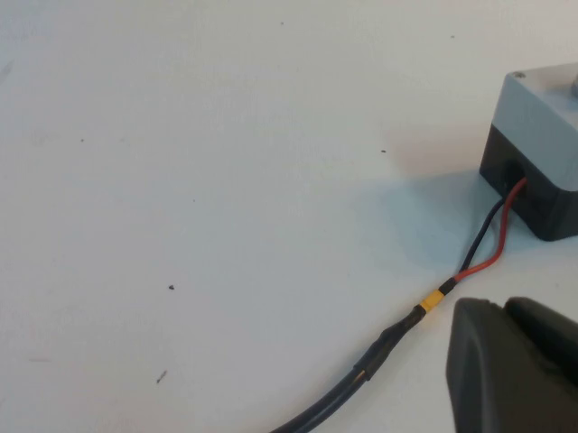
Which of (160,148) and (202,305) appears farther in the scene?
(160,148)

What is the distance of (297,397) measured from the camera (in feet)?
0.83

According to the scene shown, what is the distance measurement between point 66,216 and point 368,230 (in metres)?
0.19

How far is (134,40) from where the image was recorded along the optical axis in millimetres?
534

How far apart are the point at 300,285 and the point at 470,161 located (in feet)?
0.49

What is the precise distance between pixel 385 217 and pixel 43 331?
201mm

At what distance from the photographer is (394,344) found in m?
0.26

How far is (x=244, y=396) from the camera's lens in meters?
0.26

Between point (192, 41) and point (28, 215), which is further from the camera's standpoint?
point (192, 41)

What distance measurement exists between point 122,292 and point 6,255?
0.08 meters

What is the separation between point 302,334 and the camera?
27.7 cm

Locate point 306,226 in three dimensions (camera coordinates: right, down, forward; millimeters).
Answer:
(9, 3, 332)

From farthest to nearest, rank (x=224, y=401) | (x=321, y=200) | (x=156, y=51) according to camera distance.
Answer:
1. (x=156, y=51)
2. (x=321, y=200)
3. (x=224, y=401)

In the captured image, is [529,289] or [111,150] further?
[111,150]

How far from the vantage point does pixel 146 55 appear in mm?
507

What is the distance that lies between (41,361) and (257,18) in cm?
39.4

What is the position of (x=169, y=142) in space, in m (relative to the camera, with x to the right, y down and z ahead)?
(-0.089, -0.058, 0.402)

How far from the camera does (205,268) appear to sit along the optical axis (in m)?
0.32

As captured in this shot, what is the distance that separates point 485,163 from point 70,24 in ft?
1.48

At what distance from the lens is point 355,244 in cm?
31.9

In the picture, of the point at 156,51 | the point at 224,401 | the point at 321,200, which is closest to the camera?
the point at 224,401

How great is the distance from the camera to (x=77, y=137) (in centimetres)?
40.9

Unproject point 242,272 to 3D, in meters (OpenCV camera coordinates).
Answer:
(-0.028, 0.029, 0.311)
